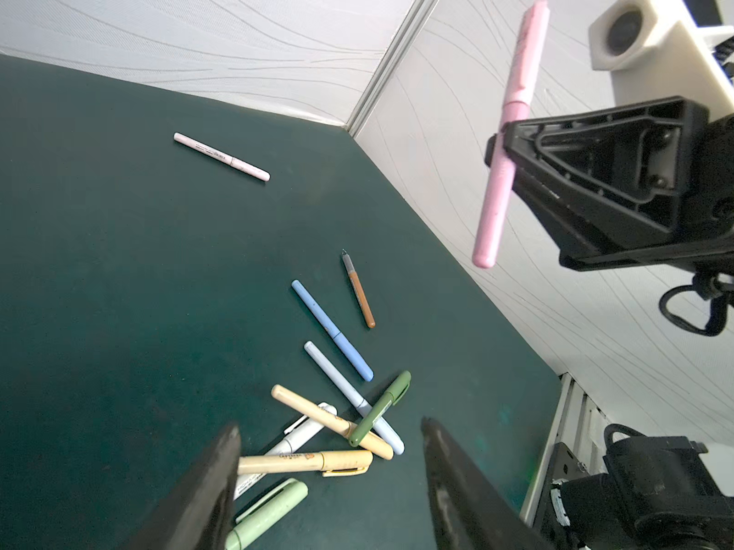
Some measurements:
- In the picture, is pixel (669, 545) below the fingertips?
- Yes
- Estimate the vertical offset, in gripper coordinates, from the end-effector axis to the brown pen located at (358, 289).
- Down by 13.3 cm
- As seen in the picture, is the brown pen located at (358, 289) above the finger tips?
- Yes
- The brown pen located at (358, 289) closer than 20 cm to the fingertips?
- No
